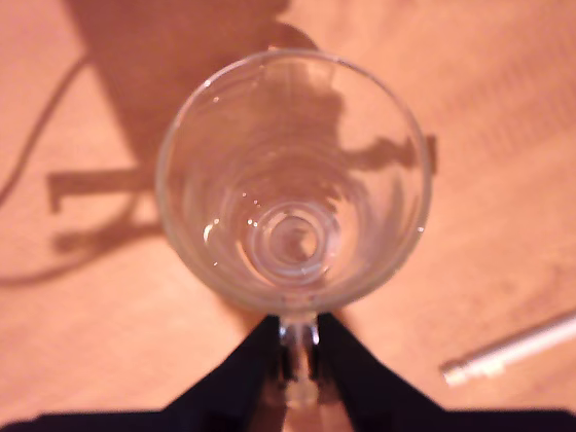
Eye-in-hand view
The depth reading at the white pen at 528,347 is 253 mm.
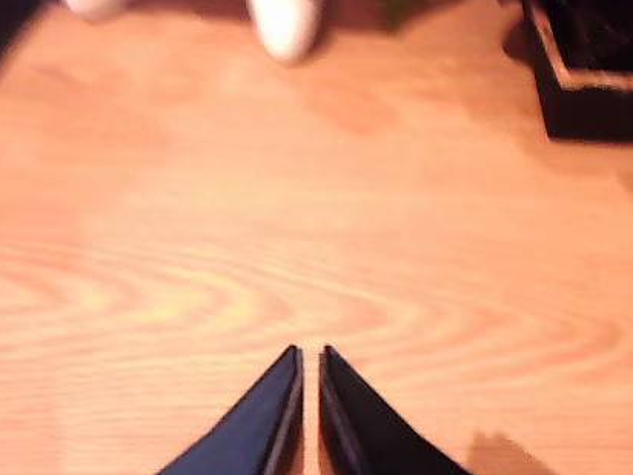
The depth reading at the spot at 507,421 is 268 mm.
